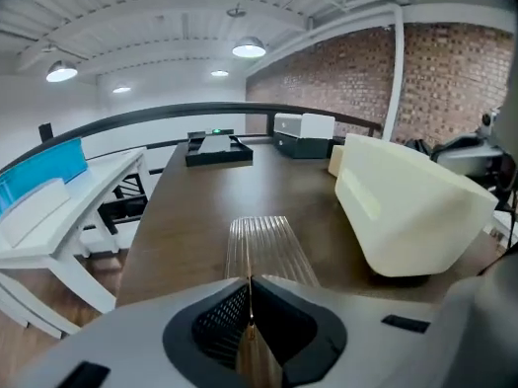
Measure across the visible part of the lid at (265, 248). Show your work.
Real span: about 10.0 cm
Edge pixels: (227, 244), (304, 252)
Span in pixels = sqrt((304 - 227)^2 + (252 - 244)^2) = 77 px
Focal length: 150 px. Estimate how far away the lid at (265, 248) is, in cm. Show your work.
Depth = focal length * real span / span in pixels = 150 * 10.0 / 77 = 19.5 cm
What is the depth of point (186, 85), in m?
3.794
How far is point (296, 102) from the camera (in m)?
2.790
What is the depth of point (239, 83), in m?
4.401
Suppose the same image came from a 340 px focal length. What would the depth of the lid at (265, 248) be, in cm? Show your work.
Depth = focal length * real span / span in pixels = 340 * 10.0 / 77 = 44.2 cm
